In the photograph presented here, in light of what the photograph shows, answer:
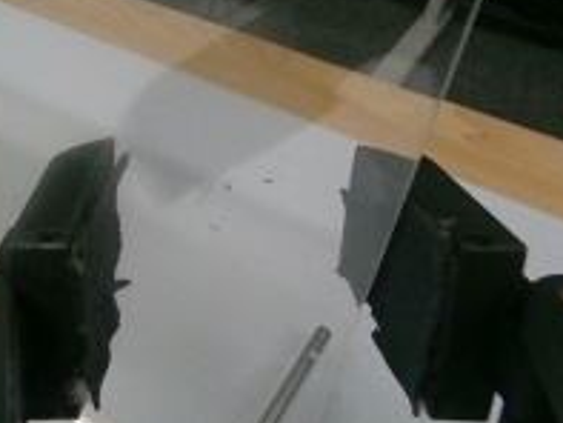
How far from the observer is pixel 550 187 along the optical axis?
13.78 inches

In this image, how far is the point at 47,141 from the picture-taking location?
0.102 m

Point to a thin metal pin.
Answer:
[270, 421]

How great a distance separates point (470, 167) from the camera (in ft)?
1.154

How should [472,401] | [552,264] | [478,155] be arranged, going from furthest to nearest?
[478,155] > [552,264] > [472,401]

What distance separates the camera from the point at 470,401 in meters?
0.085

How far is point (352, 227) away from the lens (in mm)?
83

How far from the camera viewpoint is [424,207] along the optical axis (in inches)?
3.32

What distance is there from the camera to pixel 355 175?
0.079 m

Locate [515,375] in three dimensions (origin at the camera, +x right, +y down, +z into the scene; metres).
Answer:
(0.026, 0.018, 0.077)

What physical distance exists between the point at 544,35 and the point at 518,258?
73.41 inches

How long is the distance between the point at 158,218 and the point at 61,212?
2.0cm

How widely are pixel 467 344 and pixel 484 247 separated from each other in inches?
0.51

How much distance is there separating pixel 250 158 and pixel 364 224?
0.055 ft

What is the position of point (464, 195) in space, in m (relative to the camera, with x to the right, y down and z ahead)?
(0.024, -0.002, 0.088)

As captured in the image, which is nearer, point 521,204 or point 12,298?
point 12,298

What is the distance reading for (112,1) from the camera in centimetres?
7.9

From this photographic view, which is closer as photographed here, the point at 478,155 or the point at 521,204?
the point at 521,204
